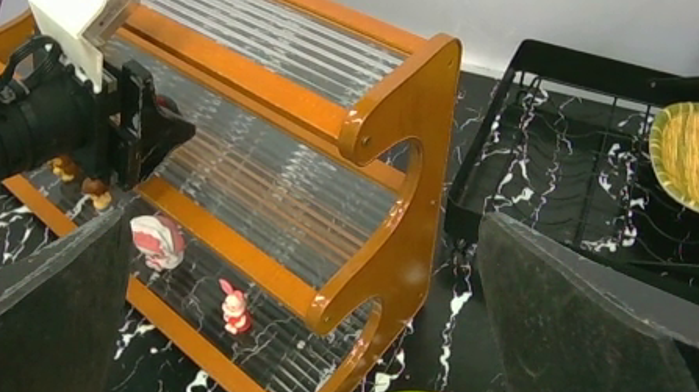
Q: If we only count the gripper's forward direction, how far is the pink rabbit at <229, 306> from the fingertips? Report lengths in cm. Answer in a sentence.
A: Along where the gripper points, the separation between its tips and the pink rabbit at <229, 306> is 15.4 centimeters.
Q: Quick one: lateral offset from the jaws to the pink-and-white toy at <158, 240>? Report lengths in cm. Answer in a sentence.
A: Measured left/right from the fingertips, the pink-and-white toy at <158, 240> sits 13.6 centimeters to the left.
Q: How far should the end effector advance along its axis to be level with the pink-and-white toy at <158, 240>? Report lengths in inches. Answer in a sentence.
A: To be level with the pink-and-white toy at <158, 240>, the gripper must still advance 8.6 inches.
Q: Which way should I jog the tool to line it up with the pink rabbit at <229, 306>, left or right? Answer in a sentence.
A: Compared with the jaws, the pink rabbit at <229, 306> is off to the left.
